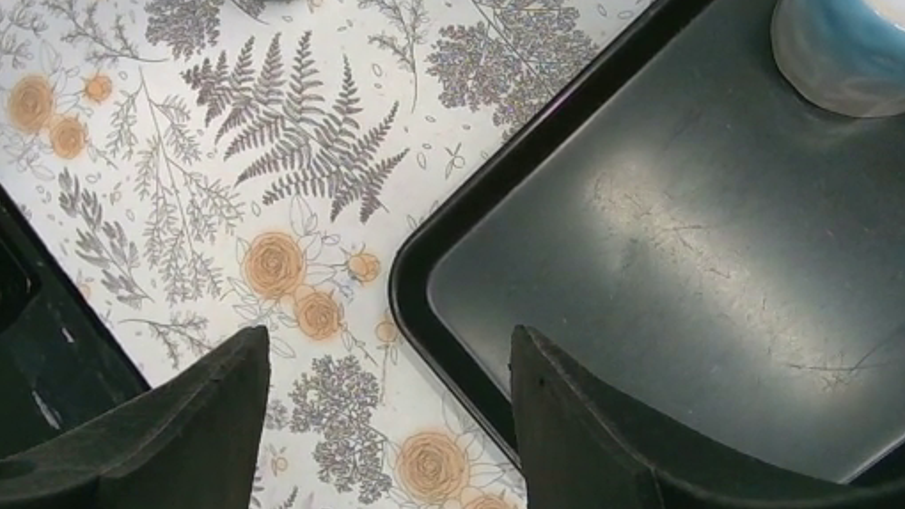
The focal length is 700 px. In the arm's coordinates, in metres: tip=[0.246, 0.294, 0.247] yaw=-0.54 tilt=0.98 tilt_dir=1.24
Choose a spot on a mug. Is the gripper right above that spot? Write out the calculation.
Mug: at (868, 7)
Going straight down, the gripper lands at: (525, 317)
Error right in the picture ≈ 0.137 m
Error up in the picture ≈ 0.114 m
Picture right, in the arm's axes = (cos(yaw), sin(yaw)) = (cos(-0.54), sin(-0.54)) = (0.858, -0.514)
Picture up, in the arm's axes = (-sin(yaw), cos(yaw)) = (0.514, 0.858)
Move = error right × picture right + error up × picture up = 0.137 × (0.858, -0.514) + 0.114 × (0.514, 0.858) = (0.176, 0.027) m
Target = tip + move = (0.246, 0.294) + (0.176, 0.027) = (0.422, 0.321) m
Length of the move = √(0.176² + 0.027²) = 0.178 m
Lined up (within 0.02 m)? 0.178 ≥ 0.02, so no
